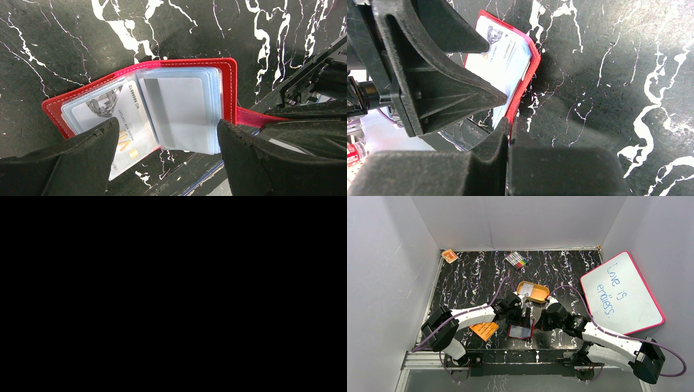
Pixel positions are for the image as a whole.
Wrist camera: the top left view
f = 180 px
Looking at the gripper, is the red card holder at [186, 67] off to its left or its right? Answer in a sentence.
The answer is right.

How far forward must the end effector still travel before its fingertips draw level with the red card holder at [186, 67]? Tell me briefly.
Approximately 2.6 centimetres.

